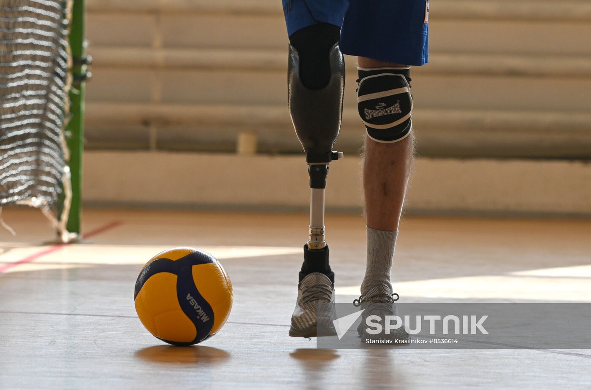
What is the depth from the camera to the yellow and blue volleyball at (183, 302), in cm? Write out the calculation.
Edges: (133, 296), (232, 296)
Physical size across the line of sight ≈ 20.8 cm
Size in pixels = 232 - 133 = 99 px
Focal length ≈ 4440 px
Depth = focal length × physical size / size in pixels = 4440 × 20.8 / 99 = 932.8 cm
